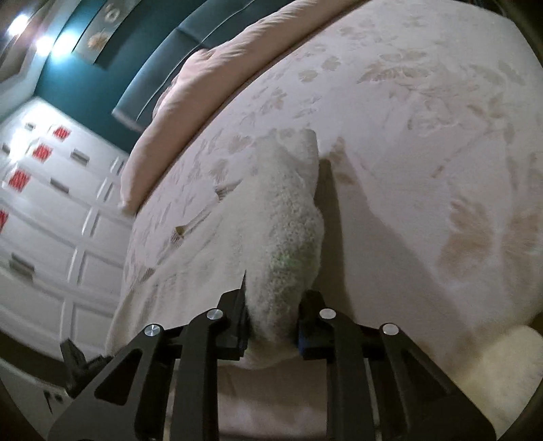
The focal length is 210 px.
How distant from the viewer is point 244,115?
1.670 feet

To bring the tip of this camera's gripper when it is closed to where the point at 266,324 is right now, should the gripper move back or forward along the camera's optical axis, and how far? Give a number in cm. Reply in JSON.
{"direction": "back", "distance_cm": 5.1}

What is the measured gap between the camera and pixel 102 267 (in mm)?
1132

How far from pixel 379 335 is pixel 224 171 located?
16.28 inches

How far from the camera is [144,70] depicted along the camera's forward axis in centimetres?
119.4

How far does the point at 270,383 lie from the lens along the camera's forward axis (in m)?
0.17

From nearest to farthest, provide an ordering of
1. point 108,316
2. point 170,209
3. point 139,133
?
point 170,209 < point 108,316 < point 139,133

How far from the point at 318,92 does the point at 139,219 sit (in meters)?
0.92

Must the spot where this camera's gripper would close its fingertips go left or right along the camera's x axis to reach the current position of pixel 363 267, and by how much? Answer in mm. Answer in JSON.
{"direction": "right", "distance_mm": 77}

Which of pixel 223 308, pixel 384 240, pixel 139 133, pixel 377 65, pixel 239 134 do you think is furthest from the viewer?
pixel 139 133

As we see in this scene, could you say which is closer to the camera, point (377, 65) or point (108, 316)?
point (377, 65)

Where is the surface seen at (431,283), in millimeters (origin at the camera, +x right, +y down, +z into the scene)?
(121, 49, 120)

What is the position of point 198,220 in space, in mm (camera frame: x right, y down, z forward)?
(-148, 1, 399)

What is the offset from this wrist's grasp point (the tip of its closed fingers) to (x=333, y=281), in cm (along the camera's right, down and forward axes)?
(5.4, 2.0, 4.9)

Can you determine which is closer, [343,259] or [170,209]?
[343,259]

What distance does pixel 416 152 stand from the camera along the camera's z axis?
0.552 ft

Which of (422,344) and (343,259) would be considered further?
(343,259)

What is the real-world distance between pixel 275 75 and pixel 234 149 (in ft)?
0.99

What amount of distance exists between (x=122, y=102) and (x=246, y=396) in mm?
2204

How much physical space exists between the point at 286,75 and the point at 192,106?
16.76 inches

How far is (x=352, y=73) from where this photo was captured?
29.2cm

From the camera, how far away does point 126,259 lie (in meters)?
0.76

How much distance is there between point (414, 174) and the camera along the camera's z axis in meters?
0.16

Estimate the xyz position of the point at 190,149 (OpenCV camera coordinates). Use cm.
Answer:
(-31.6, -26.9, 72.7)

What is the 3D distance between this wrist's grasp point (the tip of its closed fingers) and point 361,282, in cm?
8.3

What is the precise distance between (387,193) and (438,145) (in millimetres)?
81

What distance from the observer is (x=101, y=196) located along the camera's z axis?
4.592ft
